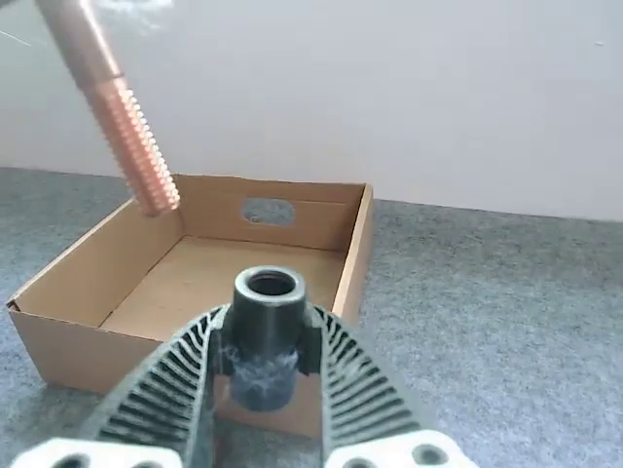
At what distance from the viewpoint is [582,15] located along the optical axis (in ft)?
1.104

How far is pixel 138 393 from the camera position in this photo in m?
0.088

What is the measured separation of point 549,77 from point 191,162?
380mm

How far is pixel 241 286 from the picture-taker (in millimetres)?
109

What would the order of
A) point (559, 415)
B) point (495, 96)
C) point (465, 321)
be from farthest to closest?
point (495, 96)
point (465, 321)
point (559, 415)

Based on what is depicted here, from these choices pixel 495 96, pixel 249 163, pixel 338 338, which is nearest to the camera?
pixel 338 338

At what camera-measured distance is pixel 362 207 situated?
32.0cm

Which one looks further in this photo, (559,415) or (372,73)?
(372,73)

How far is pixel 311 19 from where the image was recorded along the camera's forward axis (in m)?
0.397

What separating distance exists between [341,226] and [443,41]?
180mm

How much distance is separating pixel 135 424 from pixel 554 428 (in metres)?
0.240

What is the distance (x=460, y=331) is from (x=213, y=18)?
358 millimetres

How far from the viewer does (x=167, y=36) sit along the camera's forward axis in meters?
0.445

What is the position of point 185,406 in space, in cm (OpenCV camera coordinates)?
(-2.7, 3.4, 8.8)

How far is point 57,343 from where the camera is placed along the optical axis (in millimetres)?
249

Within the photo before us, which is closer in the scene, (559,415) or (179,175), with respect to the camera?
(559,415)

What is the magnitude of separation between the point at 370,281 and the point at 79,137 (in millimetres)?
426

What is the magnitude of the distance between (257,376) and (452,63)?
1.156 ft

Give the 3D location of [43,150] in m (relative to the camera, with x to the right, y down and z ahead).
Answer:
(-0.365, -0.110, 0.584)

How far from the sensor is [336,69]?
41.4 centimetres

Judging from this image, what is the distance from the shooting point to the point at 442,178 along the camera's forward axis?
0.441m

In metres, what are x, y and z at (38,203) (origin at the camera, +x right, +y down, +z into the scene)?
(-0.346, -0.037, 0.545)

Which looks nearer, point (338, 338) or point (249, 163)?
point (338, 338)
